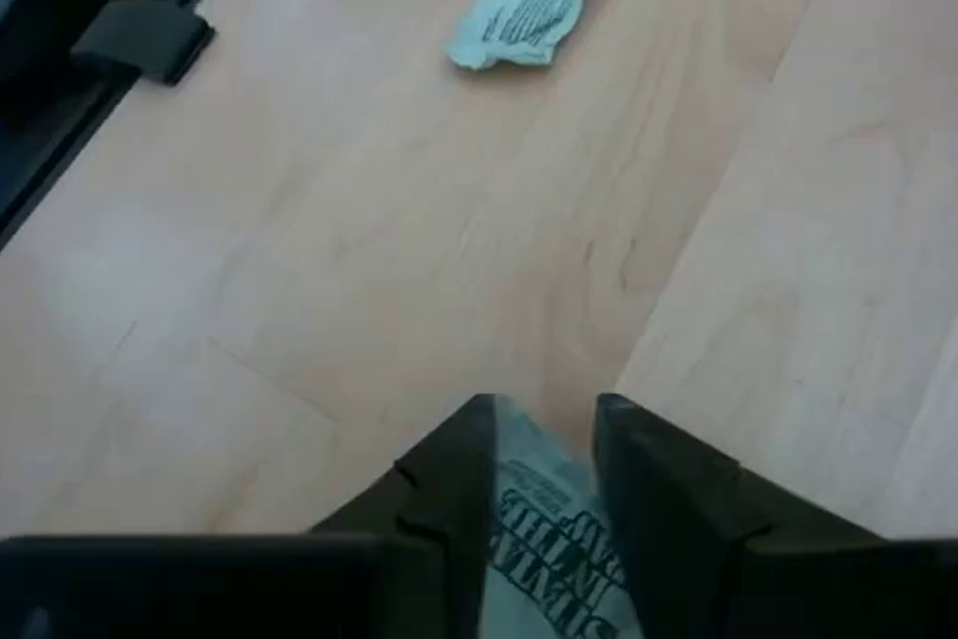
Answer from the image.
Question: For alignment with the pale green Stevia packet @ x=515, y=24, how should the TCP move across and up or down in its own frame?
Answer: Aligning the claw with the pale green Stevia packet @ x=515, y=24 in the gripper's frame takes 5 mm to the left and 69 mm up.

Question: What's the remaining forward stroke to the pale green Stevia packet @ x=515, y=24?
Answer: The pale green Stevia packet @ x=515, y=24 lies ahead of the gripper tips, along the gripper axis, by 28 mm.

